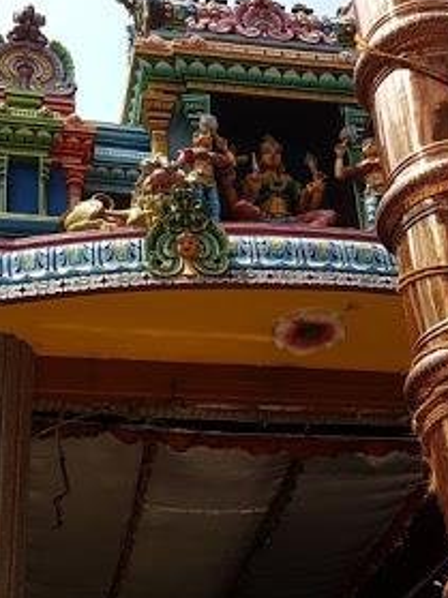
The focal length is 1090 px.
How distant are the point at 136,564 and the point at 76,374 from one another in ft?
12.1

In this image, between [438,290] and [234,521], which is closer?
[438,290]

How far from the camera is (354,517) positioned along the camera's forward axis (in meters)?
9.62

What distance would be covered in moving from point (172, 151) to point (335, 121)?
1.45 m

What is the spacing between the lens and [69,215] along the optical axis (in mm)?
7512

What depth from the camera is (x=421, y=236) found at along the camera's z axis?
295 cm

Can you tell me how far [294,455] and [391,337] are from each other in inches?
55.5

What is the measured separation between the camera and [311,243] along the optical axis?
688 centimetres

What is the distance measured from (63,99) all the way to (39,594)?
496 cm

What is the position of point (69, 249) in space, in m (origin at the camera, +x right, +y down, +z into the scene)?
(-0.95, -0.30, 6.77)

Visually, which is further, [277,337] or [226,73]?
[226,73]

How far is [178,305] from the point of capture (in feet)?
22.2

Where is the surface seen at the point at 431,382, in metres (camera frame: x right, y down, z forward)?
(0.51, 0.21, 2.68)

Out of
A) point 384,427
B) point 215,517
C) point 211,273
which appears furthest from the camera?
point 215,517

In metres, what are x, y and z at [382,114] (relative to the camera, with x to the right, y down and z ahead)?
(0.47, -0.54, 3.28)

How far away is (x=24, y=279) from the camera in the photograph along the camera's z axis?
6623mm

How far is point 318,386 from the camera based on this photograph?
7.49m

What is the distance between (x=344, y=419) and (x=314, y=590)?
3926mm

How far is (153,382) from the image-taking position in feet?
23.8

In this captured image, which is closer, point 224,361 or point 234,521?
point 224,361

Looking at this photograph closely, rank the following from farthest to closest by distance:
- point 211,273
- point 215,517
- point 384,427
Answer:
1. point 215,517
2. point 384,427
3. point 211,273

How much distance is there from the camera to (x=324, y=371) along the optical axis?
24.5 feet

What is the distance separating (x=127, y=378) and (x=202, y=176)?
59.0 inches
